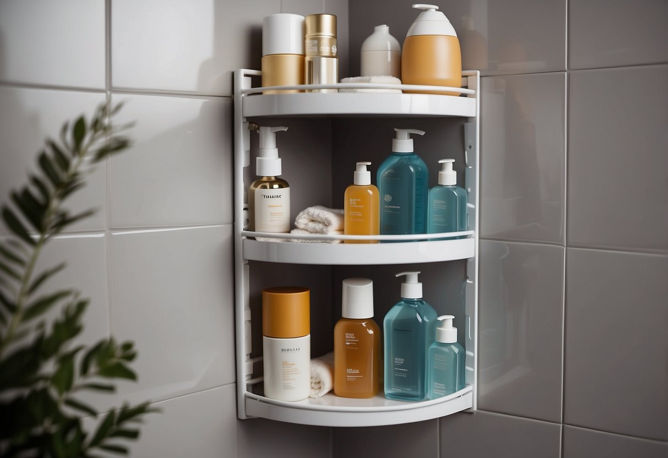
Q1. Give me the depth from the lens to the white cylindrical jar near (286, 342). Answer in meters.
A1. 1.32 meters

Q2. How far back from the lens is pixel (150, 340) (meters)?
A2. 1.26 meters

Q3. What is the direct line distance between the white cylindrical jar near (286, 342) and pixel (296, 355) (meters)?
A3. 0.02 meters

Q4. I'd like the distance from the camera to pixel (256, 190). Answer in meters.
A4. 1.32 meters

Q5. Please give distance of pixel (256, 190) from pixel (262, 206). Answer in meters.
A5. 0.02 meters

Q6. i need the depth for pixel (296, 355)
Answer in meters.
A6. 1.33 meters

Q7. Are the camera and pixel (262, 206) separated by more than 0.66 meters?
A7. Yes

